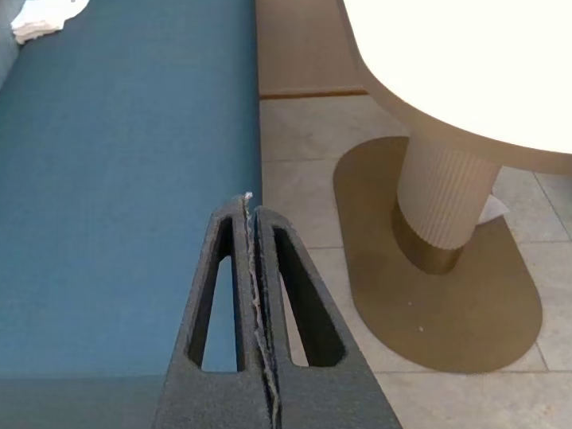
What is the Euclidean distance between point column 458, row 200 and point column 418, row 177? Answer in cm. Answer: Somewhere around 9.7 centimeters.
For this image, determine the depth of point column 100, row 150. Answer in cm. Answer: 78.5 centimeters, roughly.
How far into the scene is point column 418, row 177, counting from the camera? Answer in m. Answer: 1.158 meters, roughly.
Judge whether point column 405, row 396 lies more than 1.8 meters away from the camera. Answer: no
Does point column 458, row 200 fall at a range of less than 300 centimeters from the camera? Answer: yes
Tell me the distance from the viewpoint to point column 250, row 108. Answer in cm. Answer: The depth is 87.4 centimeters.
